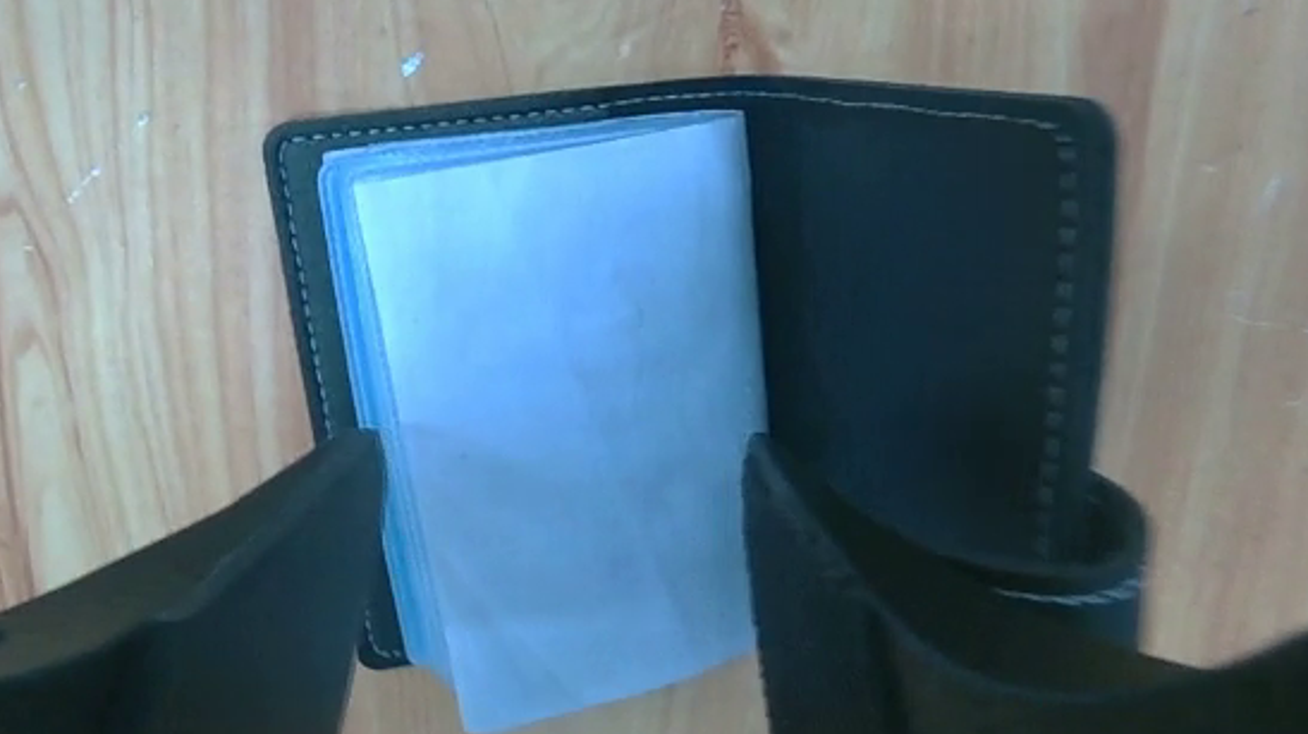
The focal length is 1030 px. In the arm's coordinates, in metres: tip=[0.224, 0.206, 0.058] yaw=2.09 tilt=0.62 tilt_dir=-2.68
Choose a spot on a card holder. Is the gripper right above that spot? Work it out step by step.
Card holder: at (905, 302)
Going straight down, the gripper lands at: (552, 425)
Error right in the image ≈ 0.042 m
Error up in the image ≈ 0.028 m
Image right, in the arm's axes = (cos(yaw), sin(yaw)) = (cos(2.09), sin(2.09)) = (-0.496, 0.868)
Image up, in the arm's axes = (-sin(yaw), cos(yaw)) = (-0.868, -0.496)
Move = error right × image right + error up × image up = 0.042 × (-0.496, 0.868) + 0.028 × (-0.868, -0.496) = (-0.045, 0.023) m
Goal = tip + move = (0.224, 0.206) + (-0.045, 0.023) = (0.179, 0.229) m
Length of the move = √((-0.045)² + 0.023²) = 0.051 m
Lined up (within 0.02 m)? 0.051 ≥ 0.02, so no
